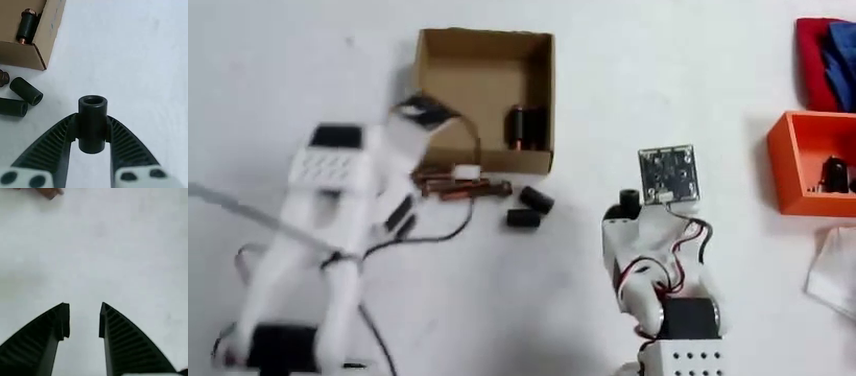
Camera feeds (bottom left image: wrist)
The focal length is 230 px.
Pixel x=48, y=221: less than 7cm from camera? No
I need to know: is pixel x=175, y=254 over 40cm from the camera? No
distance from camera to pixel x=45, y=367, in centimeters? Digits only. 9.4
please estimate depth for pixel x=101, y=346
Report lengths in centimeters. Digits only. 20.1
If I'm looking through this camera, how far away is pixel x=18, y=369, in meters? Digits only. 0.083
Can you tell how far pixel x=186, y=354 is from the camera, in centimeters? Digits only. 20.7
